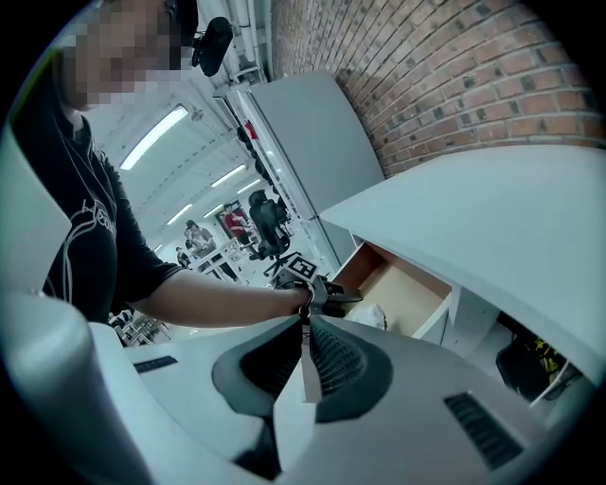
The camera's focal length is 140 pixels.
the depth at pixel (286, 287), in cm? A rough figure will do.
29 centimeters.
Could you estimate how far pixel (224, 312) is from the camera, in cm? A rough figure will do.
21 centimeters.
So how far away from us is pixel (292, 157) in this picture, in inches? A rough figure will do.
28 inches.
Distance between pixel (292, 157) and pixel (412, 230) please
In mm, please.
747 millimeters.
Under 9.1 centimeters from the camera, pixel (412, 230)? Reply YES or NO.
NO.
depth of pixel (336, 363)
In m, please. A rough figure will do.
0.07 meters.
